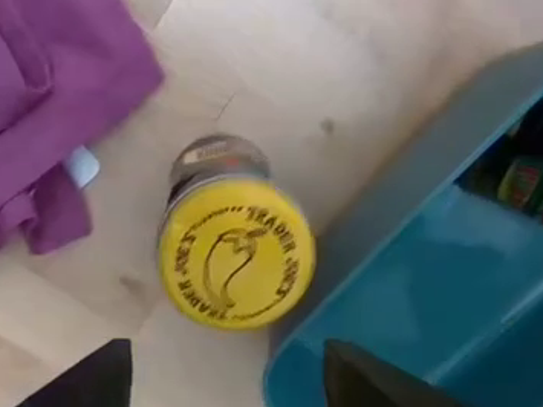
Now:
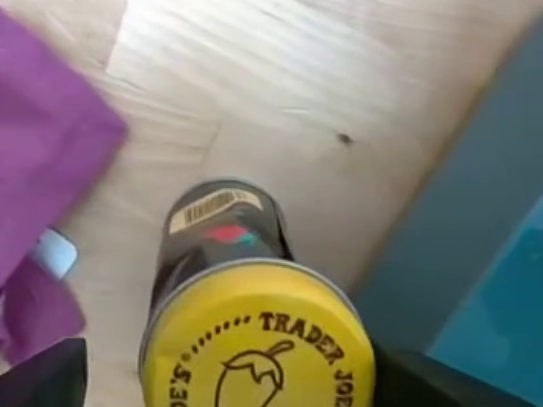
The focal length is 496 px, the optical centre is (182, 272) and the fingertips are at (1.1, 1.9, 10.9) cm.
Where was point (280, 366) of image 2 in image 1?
[254, 245]
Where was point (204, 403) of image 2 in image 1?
[199, 260]
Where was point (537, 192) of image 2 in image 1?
[432, 187]
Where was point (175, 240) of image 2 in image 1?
[189, 166]
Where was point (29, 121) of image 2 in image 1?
[93, 52]
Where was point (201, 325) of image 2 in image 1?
[209, 207]
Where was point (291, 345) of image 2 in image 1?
[263, 232]
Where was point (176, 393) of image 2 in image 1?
[182, 250]
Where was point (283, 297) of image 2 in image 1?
[265, 200]
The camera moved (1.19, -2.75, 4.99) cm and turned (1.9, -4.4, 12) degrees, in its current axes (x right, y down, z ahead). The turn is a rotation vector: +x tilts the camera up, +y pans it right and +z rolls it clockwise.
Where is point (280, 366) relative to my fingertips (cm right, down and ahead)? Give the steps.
Match in image 1: (254, 245)
Lens distortion: small
Corrected for the turn = (254, 245) rotated by (-1.9, 4.4, -12) degrees = (287, 243)
Parallax in y = 243 - 366 = -123 px
Pixels from centre = 243 - 272 = -29 px
Depth = (focal length * move down - pixels from centre * move ahead) / parallax = (496 * (-2.75) - (-29) * 4.99) / (-123) = (-1364 - (-144.71)) / (-123) = -1219.29 / (-123) = 9.9 cm
Right of the camera = (x - centre x) * depth / focal length = (280 - 182) * 9.9 / 496 = 2.0 cm
Down from the camera = (y - centre y) * depth / focal length = (366 - 272) * 9.9 / 496 = 1.9 cm
From the fingertips = (right, down, depth) - fingertips = (2.0, 1.9, 9.9) - (1.1, 1.9, 10.9) = (0.9, 0.0, -1.0) cm
Would closing now pinch that exact spot? yes
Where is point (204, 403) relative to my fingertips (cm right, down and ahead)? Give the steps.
Match in image 1: (199, 260)
Lens distortion: small
Corrected for the turn = (199, 260) rotated by (-1.9, 4.4, -12) degrees = (236, 269)
Parallax in y = 269 - 403 = -134 px
Pixels from centre = 269 - 272 = -3 px
Depth = (focal length * move down - pixels from centre * move ahead) / parallax = (496 * (-2.75) - (-3) * 4.99) / (-134) = (-1364 - (-14.97)) / (-134) = -1349.03 / (-134) = 10.1 cm
Right of the camera = (x - centre x) * depth / focal length = (204 - 182) * 10.1 / 496 = 0.4 cm
Down from the camera = (y - centre y) * depth / focal length = (403 - 272) * 10.1 / 496 = 2.7 cm
From the fingertips = (right, down, depth) - fingertips = (0.4, 2.7, 10.1) - (1.1, 1.9, 10.9) = (-0.7, 0.8, -0.8) cm
Would closing now pinch that exact spot? yes
